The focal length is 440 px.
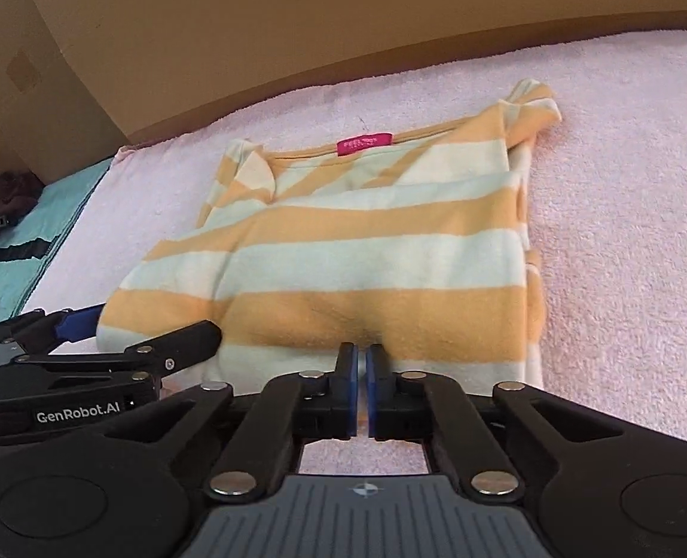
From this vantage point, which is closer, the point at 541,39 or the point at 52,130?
the point at 541,39

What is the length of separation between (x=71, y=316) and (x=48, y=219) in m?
0.41

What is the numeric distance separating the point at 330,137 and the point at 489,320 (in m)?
0.23

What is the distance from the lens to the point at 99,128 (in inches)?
21.36

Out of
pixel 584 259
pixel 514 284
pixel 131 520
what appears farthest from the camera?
pixel 584 259

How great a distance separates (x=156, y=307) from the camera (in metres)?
0.22

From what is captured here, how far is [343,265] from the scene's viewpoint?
183 mm

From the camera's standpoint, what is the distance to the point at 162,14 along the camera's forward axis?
35.2 centimetres

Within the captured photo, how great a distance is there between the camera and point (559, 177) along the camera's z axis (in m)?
0.22

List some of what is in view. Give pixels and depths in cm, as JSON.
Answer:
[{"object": "shirt", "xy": [363, 251], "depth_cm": 18.3}, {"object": "teal cloth", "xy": [28, 269], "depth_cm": 45.9}]

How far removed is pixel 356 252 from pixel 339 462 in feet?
0.28

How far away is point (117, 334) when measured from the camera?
21.9 cm

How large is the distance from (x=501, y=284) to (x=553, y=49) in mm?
267

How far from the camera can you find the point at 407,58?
1.182 ft

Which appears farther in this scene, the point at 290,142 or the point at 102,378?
the point at 290,142

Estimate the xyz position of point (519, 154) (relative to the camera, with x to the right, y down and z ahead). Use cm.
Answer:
(9.9, -6.9, 22.9)

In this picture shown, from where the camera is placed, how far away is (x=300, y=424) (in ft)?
0.30

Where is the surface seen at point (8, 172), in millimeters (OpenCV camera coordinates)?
(-641, -184, 649)
